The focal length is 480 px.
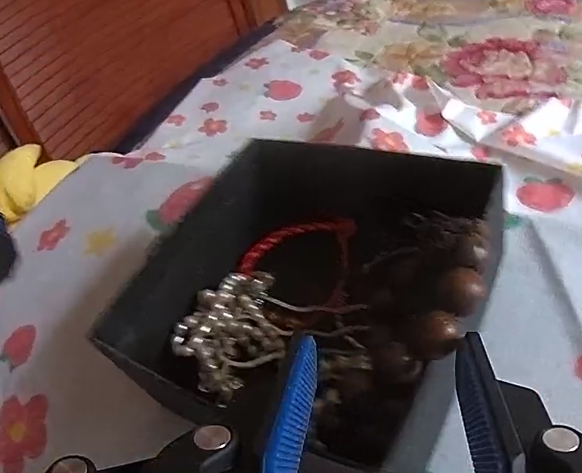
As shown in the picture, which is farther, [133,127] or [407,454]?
[133,127]

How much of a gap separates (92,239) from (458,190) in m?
0.258

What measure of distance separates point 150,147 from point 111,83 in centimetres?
29.7

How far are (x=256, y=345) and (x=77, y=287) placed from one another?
0.158m

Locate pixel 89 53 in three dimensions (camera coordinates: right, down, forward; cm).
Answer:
(-43.7, -36.9, 89.8)

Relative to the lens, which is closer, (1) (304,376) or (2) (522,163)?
(1) (304,376)

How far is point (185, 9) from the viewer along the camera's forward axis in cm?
108.2

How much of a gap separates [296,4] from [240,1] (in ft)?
3.515

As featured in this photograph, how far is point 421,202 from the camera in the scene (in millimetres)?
201

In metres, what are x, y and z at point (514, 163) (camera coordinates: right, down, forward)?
(0.318, -0.106, 0.636)

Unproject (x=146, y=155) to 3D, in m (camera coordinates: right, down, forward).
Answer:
(-0.236, -0.126, 0.748)

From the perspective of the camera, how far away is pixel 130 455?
198mm

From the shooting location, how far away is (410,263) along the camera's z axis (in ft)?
0.669

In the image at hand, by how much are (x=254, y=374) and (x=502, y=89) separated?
79.3 centimetres

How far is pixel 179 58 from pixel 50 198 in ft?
2.642

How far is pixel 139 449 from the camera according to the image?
0.199m

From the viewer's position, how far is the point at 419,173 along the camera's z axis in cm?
19.3

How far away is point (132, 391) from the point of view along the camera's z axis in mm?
224

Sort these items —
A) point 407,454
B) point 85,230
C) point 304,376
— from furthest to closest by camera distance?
1. point 85,230
2. point 407,454
3. point 304,376

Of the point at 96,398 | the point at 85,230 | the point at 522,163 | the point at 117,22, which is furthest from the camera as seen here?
the point at 117,22

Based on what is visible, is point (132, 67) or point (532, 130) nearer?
point (532, 130)

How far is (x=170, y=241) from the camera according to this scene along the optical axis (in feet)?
0.677

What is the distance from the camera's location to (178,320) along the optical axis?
0.704 feet
